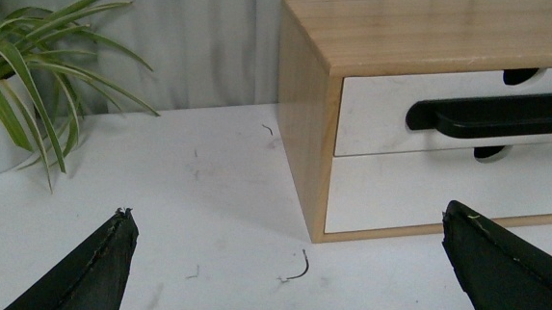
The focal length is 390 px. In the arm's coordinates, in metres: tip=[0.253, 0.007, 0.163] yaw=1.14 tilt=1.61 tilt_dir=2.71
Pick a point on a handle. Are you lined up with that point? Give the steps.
Handle: pixel (485, 116)
Spot straight below the gripper: below the picture
Offset right in the picture ~ 0.197 m
Offset up in the picture ~ 0.207 m
Picture right, in the arm's axes = (cos(yaw), sin(yaw)) = (cos(1.14), sin(1.14)) = (0.418, 0.909)
Picture up, in the arm's axes = (-sin(yaw), cos(yaw)) = (-0.909, 0.418)
Move = offset right * picture right + offset up * picture up = 0.197 * (0.418, 0.909) + 0.207 * (-0.909, 0.418) = (-0.106, 0.266) m
Target = tip + move = (0.253, 0.007) + (-0.106, 0.266) = (0.147, 0.273) m
Distance to move = sqrt((-0.106)**2 + 0.266**2) = 0.286 m
Lined up (within 0.02 m)? 0.286 >= 0.02, so no
